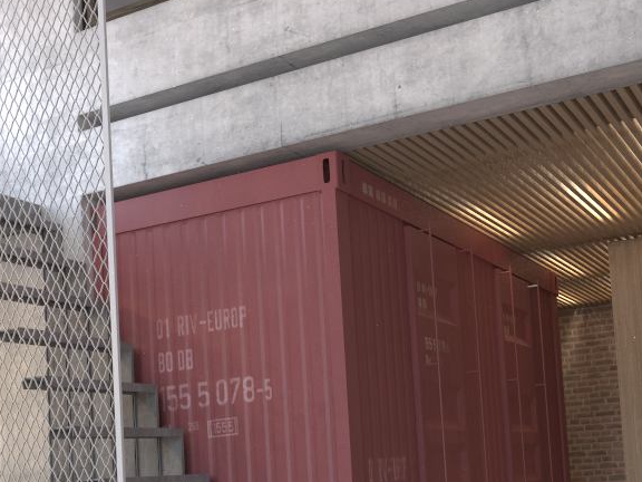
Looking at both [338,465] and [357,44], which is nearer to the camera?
[338,465]

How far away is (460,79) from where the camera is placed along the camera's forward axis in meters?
5.54

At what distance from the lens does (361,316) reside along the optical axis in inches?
237

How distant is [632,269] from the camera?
8.73m

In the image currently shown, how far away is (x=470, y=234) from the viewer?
799cm

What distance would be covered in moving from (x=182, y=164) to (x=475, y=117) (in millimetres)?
1887

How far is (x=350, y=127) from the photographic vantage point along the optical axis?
583 centimetres

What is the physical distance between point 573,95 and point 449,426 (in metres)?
2.60

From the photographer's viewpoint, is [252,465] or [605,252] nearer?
[252,465]

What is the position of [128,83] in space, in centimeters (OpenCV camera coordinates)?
(-127, -102, 672)

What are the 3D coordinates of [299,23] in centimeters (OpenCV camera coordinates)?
(-13, -127, 613)

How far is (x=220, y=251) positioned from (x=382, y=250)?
3.48 feet

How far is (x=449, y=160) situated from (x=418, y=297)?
984 millimetres

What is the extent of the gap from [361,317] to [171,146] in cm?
167

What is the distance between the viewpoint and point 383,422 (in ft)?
19.9

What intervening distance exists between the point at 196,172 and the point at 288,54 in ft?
3.10

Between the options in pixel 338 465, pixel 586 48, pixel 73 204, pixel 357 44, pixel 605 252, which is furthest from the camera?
pixel 605 252

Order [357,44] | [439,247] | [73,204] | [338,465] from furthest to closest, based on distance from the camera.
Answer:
[439,247]
[73,204]
[357,44]
[338,465]

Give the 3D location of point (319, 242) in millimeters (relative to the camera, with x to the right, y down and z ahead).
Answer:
(-10, 15, 5941)

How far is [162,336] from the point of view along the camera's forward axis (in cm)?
639

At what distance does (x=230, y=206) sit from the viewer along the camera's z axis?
20.6 feet

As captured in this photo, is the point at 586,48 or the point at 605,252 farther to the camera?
the point at 605,252

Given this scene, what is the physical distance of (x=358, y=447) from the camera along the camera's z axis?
566 centimetres
